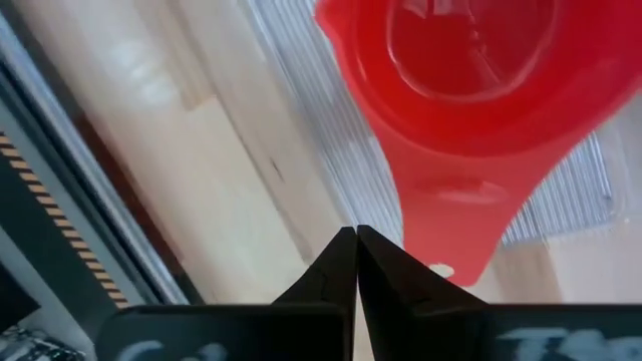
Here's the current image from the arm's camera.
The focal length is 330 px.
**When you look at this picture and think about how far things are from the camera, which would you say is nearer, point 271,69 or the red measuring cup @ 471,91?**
red measuring cup @ 471,91

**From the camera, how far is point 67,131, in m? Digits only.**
0.207

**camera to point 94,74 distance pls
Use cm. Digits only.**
19.7

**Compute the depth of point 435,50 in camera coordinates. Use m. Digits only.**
0.138

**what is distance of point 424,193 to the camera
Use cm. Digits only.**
16.3

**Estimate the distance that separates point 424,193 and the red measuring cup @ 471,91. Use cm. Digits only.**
5.2

